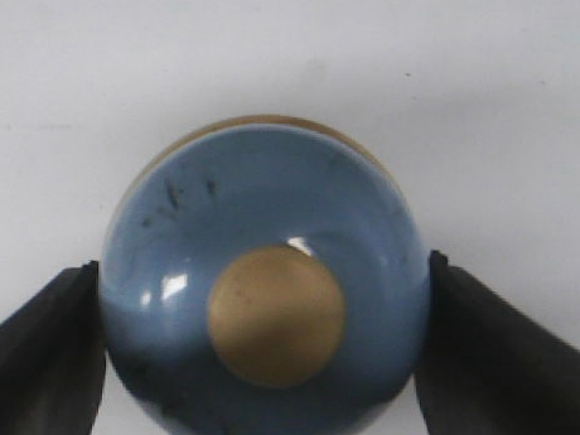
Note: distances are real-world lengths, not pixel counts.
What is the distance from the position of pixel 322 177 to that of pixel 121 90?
11.4 centimetres

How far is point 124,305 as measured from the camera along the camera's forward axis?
9.6 cm

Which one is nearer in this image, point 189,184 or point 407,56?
point 189,184

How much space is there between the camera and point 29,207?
18.8 centimetres

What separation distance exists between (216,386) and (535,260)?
137 mm

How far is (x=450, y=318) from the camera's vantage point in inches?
4.07

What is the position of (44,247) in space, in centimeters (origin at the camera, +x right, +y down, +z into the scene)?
(-7.6, 0.9, 18.9)

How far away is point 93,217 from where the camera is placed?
19.0 cm

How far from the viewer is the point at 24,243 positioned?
0.189 m

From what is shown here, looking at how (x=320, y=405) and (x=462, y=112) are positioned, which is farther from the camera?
(x=462, y=112)

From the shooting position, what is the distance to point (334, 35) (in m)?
0.192

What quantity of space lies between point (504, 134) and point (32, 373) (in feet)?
0.523

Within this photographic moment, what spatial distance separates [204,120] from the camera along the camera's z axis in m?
0.191

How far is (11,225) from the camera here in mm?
188

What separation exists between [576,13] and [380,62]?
64mm

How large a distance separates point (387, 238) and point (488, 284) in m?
0.113

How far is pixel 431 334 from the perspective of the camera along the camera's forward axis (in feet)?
0.366

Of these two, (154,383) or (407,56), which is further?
(407,56)

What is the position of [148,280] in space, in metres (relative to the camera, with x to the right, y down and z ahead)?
(-0.021, 0.009, 0.093)

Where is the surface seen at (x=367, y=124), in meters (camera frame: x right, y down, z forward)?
(0.024, -0.029, 0.194)

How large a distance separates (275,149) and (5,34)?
0.431ft
